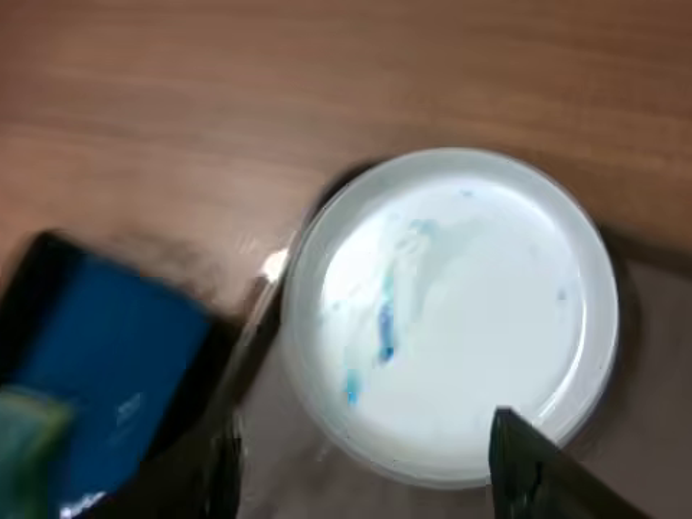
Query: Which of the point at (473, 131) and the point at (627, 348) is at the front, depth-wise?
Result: the point at (627, 348)
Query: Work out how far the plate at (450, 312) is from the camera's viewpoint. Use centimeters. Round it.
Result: 28 centimetres
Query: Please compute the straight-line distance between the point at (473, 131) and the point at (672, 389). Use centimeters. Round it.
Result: 20 centimetres
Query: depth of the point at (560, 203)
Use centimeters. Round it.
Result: 27 centimetres
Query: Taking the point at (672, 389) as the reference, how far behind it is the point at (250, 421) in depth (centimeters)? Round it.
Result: 7 centimetres
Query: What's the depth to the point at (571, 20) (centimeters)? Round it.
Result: 32 centimetres
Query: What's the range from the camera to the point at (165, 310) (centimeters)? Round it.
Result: 35 centimetres
